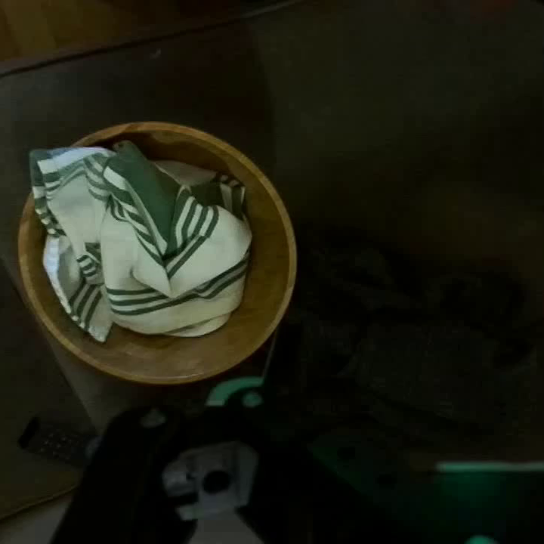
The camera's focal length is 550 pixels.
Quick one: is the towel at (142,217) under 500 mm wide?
yes
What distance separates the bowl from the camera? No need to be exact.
Around 660 mm.
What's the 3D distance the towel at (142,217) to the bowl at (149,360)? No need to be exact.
Looks like 181 mm.
